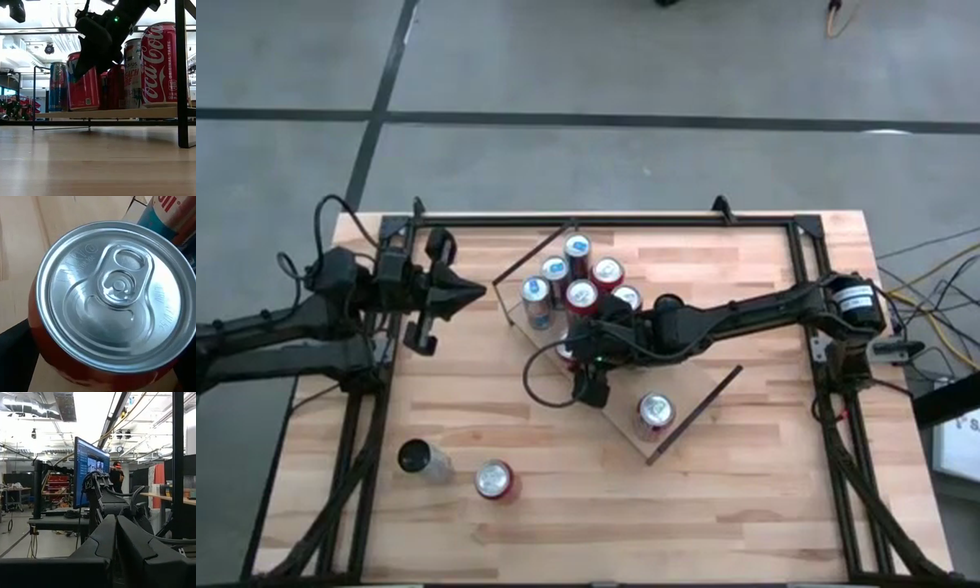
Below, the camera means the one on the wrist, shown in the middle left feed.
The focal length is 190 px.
Which ways, and how much each, should the gripper shift so its fingertips land on the red can at pixel <115, 302>? Round it. Don't use digits. Answer: Zero centimetres to the right, three centimetres up, three centimetres back
